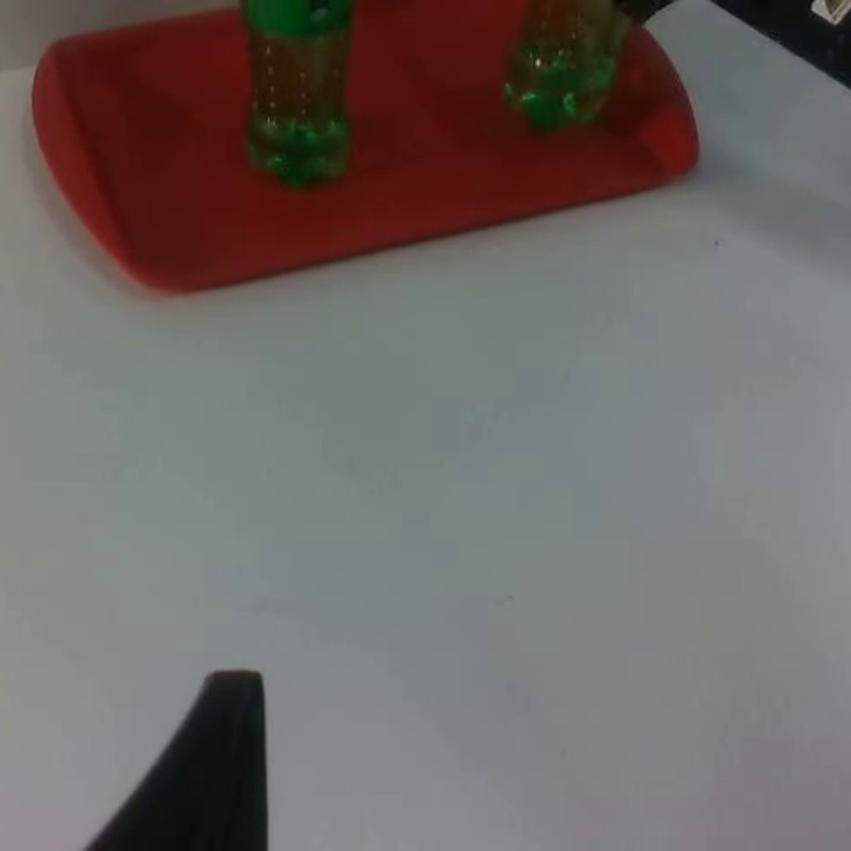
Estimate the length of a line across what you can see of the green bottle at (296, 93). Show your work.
Actual size ~ 5.0 cm
Edges: (252, 93), (343, 93)
Size in pixels = 343 - 252 = 91 px
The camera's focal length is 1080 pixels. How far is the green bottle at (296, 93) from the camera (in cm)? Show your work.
Distance from the camera = focal length * actual size / size in pixels = 1080 * 5.0 / 91 = 59.3 cm
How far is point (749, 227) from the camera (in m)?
0.625
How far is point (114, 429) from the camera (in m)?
0.521
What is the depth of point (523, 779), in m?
0.413
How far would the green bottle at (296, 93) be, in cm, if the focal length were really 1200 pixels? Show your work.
Distance from the camera = focal length * actual size / size in pixels = 1200 * 5.0 / 91 = 65.9 cm
